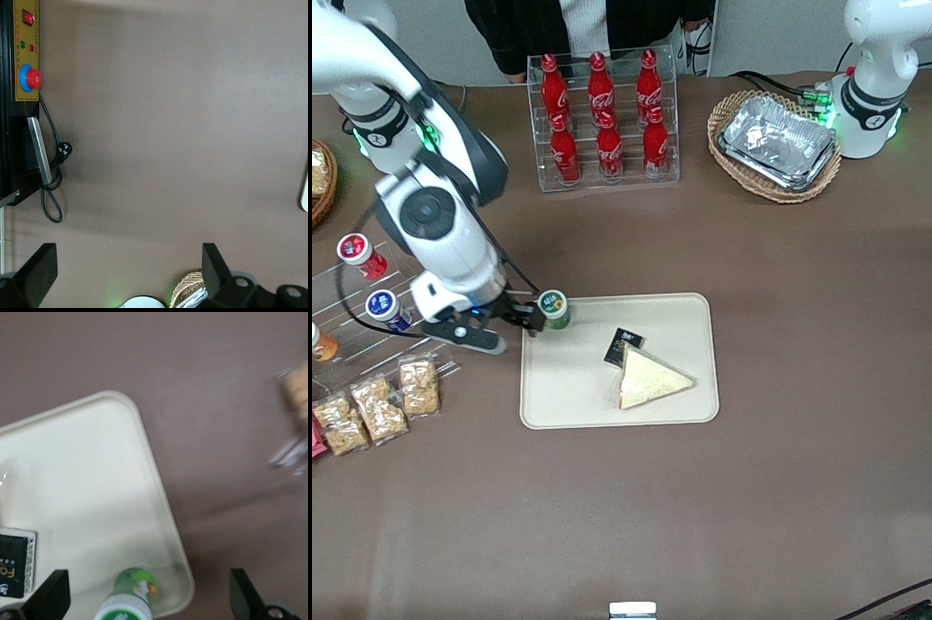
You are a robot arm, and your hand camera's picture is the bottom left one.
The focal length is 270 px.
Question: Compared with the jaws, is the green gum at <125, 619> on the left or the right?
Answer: left

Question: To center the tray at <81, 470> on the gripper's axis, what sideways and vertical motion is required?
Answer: left: 0.095 metres, then up: 0.040 metres

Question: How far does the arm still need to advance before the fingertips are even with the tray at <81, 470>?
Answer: ~0.173 metres

